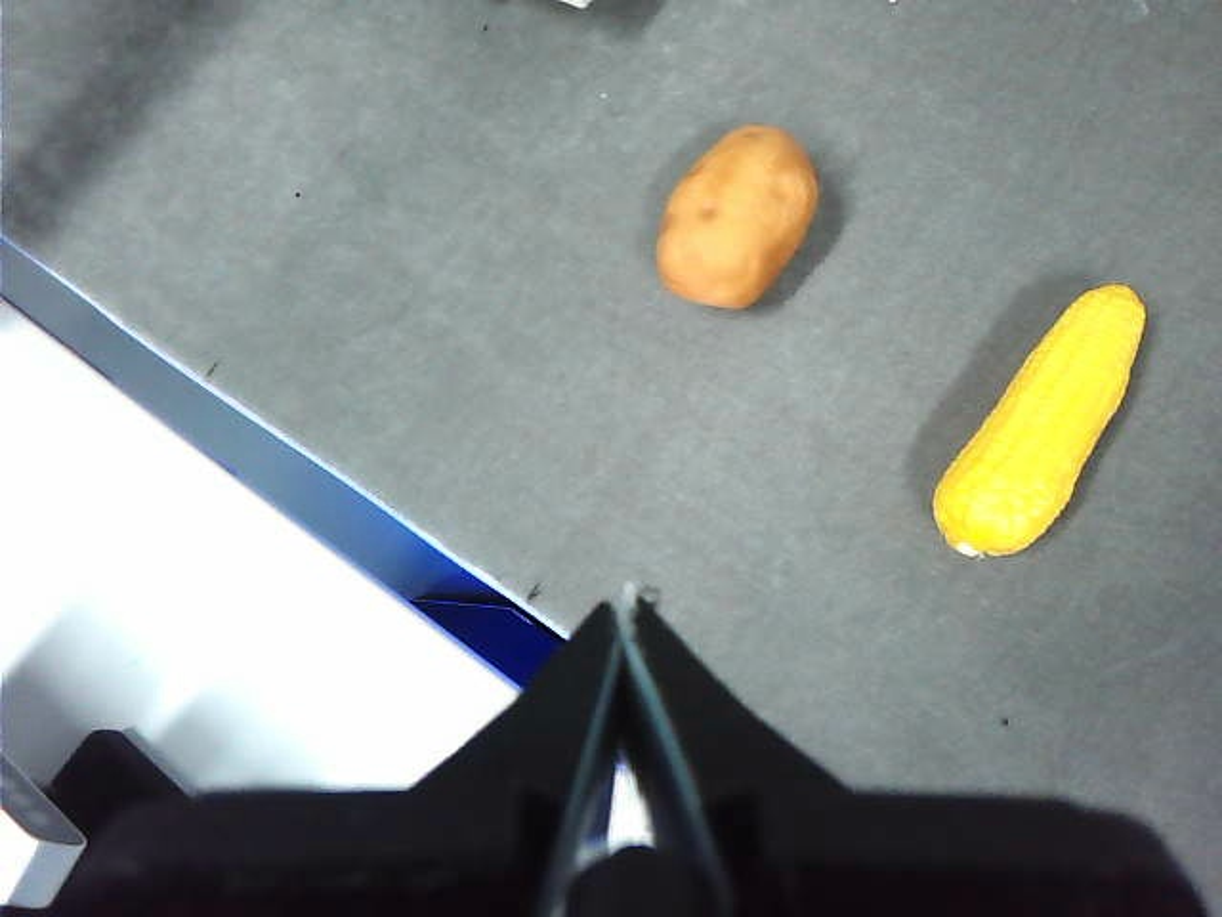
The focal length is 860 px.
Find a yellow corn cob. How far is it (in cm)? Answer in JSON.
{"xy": [1045, 423], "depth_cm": 34.3}
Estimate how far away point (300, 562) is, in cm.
42.1
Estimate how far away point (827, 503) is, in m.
0.391
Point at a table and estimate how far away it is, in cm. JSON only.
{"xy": [480, 287], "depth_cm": 45.2}
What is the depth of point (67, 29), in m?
0.557
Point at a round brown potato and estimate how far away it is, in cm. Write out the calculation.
Location: (739, 214)
Opposite edges: (683, 297), (790, 136)
Apparent size = sqrt((790 - 683)^2 + (297 - 136)^2) = 193 px
Physical size ≈ 8.7 cm
Distance from the camera = focal length * physical size / apparent size = 860 * 8.7 / 193 = 38.8 cm
